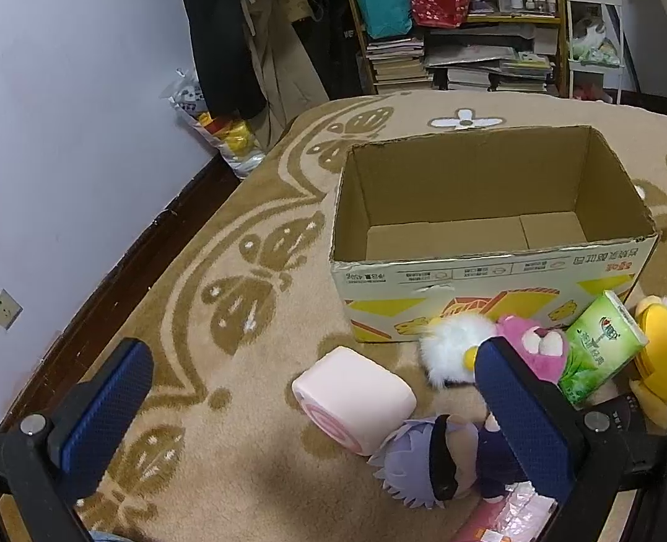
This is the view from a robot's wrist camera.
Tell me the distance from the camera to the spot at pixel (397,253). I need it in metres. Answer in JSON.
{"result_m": 0.384}
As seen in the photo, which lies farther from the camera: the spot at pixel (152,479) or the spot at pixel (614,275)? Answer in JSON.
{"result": "spot at pixel (152,479)"}
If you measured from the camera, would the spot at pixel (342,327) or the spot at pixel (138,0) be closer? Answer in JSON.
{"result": "spot at pixel (342,327)"}
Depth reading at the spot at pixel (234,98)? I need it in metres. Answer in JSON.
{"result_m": 1.091}
